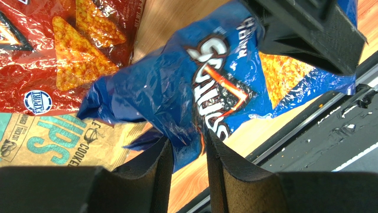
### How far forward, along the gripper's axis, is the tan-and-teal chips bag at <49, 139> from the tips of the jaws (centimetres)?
about 4.9 cm

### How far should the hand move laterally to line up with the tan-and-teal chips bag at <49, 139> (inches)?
left by 7.6 in

